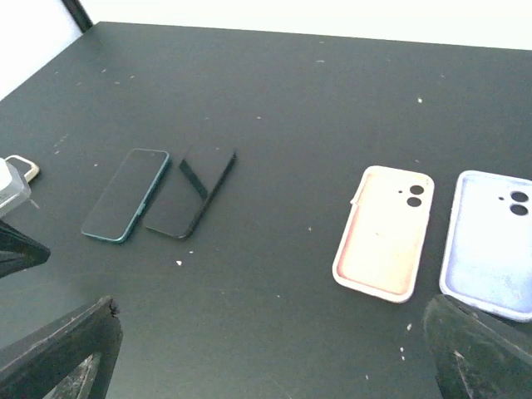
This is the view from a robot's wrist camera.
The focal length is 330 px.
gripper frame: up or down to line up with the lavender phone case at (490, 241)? down
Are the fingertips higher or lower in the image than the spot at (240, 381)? higher
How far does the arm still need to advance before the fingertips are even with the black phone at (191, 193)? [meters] 0.309 meters
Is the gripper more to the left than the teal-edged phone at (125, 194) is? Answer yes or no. no
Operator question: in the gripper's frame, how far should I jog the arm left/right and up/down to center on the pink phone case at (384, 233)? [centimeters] 12.2 centimeters right and 10.9 centimeters down
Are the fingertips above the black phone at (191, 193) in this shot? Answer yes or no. no
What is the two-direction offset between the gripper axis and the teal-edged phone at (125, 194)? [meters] 0.197 meters left and 0.115 meters down
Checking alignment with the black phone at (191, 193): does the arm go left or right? left
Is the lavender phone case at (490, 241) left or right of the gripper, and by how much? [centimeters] 21.7 centimeters right
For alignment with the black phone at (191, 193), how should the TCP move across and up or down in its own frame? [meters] 0.100 meters left and 0.103 meters down
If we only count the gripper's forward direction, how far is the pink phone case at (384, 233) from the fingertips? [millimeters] 224 millimeters
